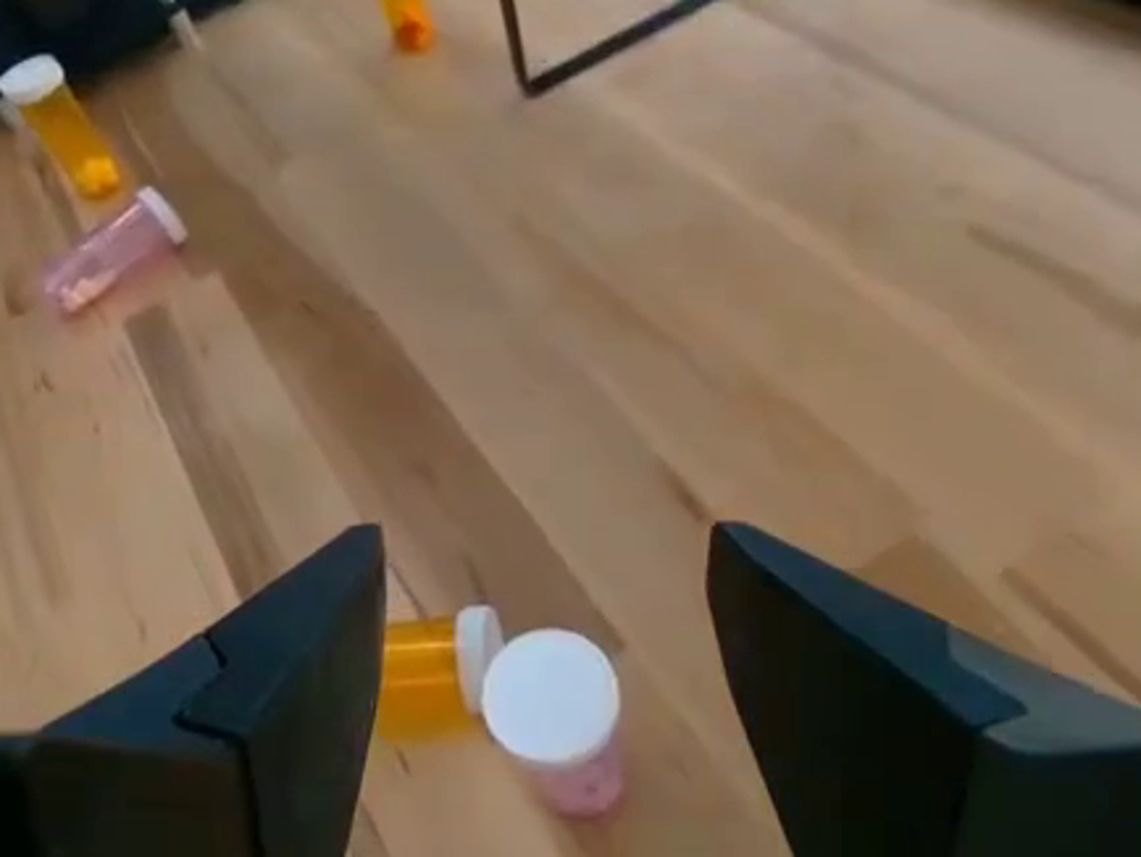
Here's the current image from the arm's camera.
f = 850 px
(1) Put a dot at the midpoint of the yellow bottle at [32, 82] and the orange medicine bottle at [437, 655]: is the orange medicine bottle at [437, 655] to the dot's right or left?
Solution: Right.
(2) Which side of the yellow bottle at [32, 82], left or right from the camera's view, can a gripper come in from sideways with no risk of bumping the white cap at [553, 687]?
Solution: Left.
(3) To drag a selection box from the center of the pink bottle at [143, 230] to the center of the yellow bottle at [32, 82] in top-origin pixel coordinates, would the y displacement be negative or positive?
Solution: Negative.
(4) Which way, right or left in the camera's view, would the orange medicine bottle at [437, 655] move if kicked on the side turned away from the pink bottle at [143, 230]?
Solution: Left.
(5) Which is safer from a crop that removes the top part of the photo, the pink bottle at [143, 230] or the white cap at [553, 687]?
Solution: The white cap.
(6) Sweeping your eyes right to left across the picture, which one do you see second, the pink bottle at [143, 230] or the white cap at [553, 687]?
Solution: The pink bottle.
